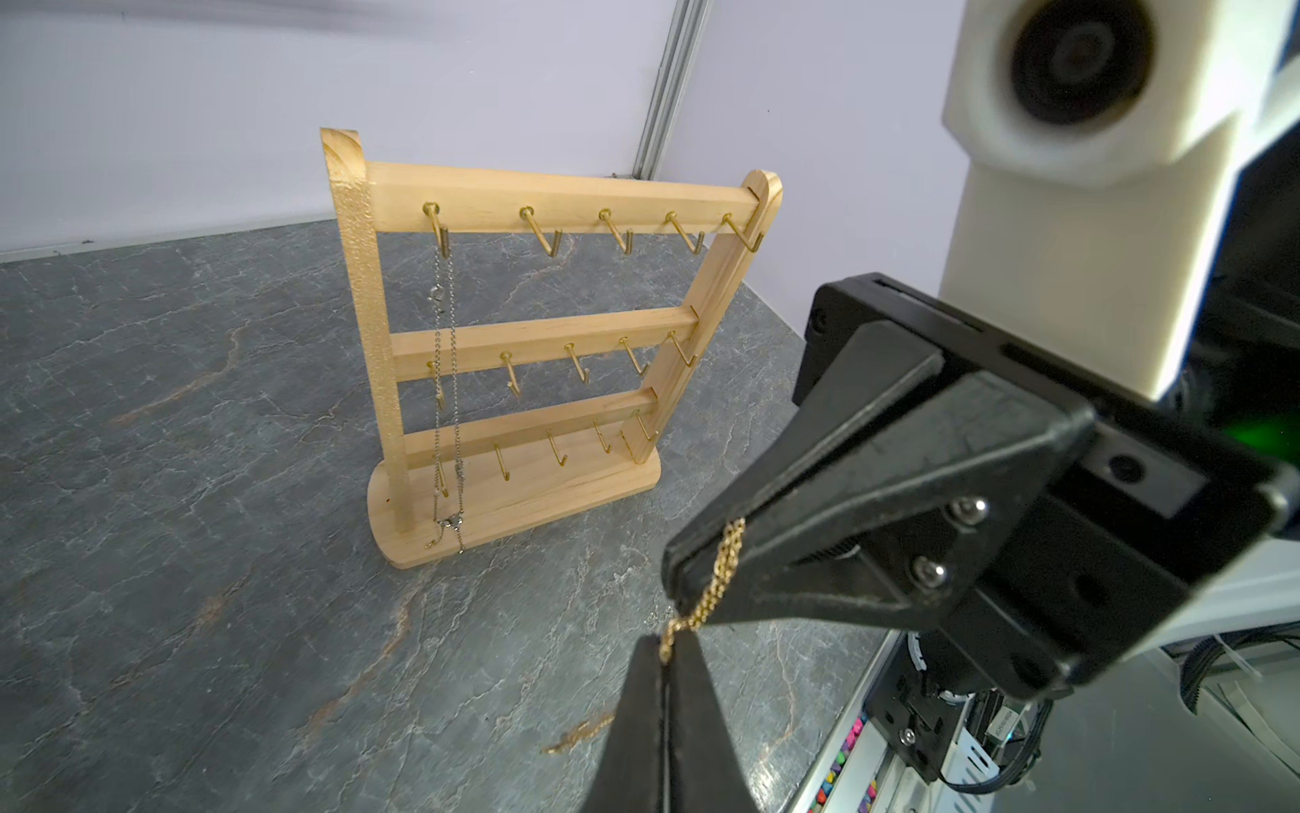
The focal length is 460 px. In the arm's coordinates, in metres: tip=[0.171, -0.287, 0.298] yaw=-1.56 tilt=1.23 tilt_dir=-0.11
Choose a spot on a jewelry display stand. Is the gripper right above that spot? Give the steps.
Jewelry display stand: at (555, 200)
Spot straight below the gripper: (656, 659)
Gap right in the picture ≈ -0.046 m
Gap up in the picture ≈ 0.182 m
Picture right, in the arm's axes = (cos(yaw), sin(yaw)) = (cos(-1.56), sin(-1.56)) = (0.011, -1.000)
Picture up, in the arm's axes = (-sin(yaw), cos(yaw)) = (1.000, 0.011)
Move = gap right × picture right + gap up × picture up = -0.046 × (0.011, -1.000) + 0.182 × (1.000, 0.011) = (0.181, 0.048) m
Target = tip + move = (0.171, -0.287) + (0.181, 0.048) = (0.352, -0.239) m
Length of the move = √(0.181² + 0.048²) = 0.187 m
Lined up (within 0.02 m)? 0.187 ≥ 0.02, so no
